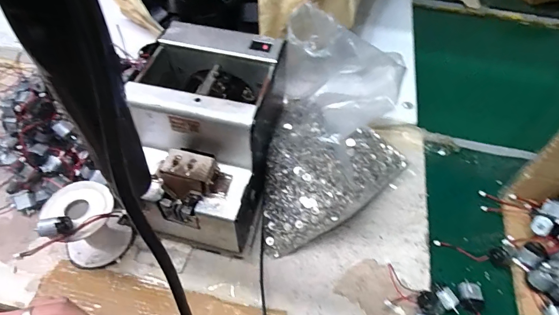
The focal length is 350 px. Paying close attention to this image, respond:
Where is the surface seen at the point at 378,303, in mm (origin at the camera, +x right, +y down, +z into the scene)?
(96, 143, 344)

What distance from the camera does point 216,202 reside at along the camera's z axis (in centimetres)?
31.9

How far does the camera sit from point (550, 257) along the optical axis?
35.7 centimetres

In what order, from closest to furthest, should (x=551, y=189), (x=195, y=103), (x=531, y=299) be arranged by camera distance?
(x=195, y=103), (x=531, y=299), (x=551, y=189)

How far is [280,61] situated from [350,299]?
0.24 metres

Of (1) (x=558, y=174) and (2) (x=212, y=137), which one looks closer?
(2) (x=212, y=137)

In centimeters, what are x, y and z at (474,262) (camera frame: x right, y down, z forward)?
(20.6, 11.1, 37.5)

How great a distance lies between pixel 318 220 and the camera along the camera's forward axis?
1.159 ft

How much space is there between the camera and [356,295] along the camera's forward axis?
0.35 meters

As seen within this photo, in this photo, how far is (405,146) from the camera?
0.47 m

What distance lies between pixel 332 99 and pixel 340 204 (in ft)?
0.34

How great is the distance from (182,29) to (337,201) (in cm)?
23.6

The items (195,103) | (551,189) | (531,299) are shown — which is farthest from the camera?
(551,189)

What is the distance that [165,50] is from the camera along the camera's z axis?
0.35 meters

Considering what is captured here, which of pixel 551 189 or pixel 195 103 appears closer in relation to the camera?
pixel 195 103

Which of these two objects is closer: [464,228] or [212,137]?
[212,137]

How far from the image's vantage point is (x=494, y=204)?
41.7cm

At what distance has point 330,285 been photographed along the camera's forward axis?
0.35 metres

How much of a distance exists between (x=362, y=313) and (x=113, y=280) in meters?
0.25

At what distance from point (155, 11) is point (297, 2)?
23.2 centimetres

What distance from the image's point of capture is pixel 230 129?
0.999ft

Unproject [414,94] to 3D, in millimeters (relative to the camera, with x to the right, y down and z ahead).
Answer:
(193, -91, 505)

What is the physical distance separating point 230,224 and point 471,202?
0.29 meters
